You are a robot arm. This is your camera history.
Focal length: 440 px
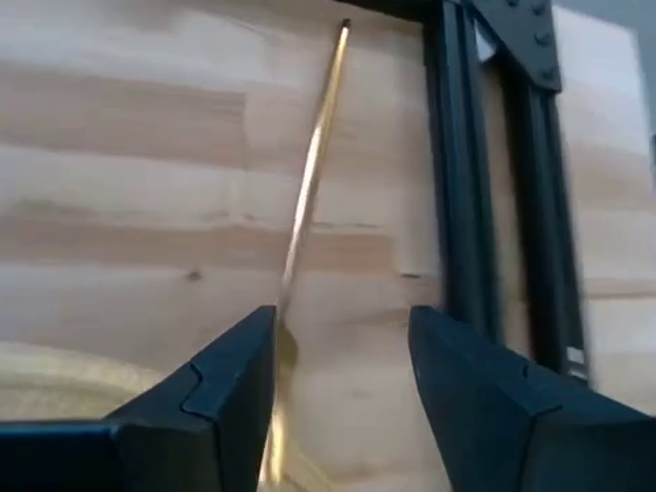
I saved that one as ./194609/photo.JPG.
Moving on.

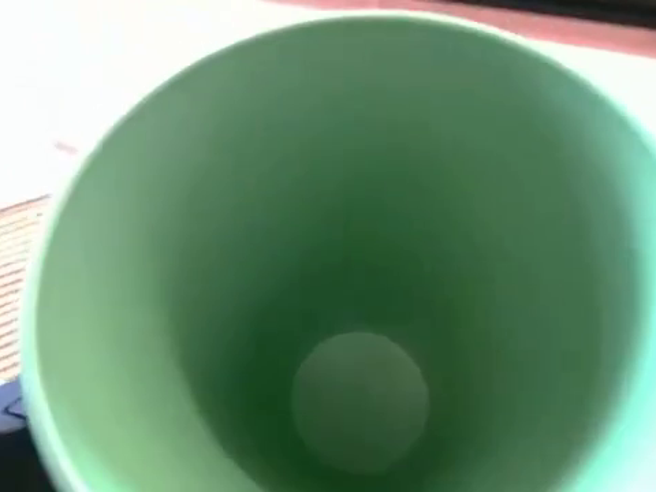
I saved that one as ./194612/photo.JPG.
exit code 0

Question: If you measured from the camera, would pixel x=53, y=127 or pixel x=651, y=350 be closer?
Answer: Pixel x=651, y=350.

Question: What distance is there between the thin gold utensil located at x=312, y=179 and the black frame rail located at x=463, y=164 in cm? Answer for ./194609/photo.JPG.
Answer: 8.3 cm.

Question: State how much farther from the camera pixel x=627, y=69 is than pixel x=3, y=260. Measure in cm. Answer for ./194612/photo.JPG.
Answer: 3.7 cm.

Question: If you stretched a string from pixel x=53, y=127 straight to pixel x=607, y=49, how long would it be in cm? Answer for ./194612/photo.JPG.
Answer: 33.2 cm.

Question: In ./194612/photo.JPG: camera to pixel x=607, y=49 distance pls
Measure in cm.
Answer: 26.1 cm.

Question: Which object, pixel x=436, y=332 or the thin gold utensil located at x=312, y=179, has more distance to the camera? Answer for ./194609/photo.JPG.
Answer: The thin gold utensil located at x=312, y=179.

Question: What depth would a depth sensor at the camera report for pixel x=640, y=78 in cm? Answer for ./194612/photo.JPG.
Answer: 24.9 cm.

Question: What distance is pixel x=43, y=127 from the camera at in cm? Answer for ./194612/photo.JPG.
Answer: 26.7 cm.

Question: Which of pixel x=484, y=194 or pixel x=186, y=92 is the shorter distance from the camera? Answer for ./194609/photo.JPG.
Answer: Pixel x=186, y=92.

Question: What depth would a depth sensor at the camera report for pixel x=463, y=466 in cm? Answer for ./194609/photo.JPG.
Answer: 8.1 cm.

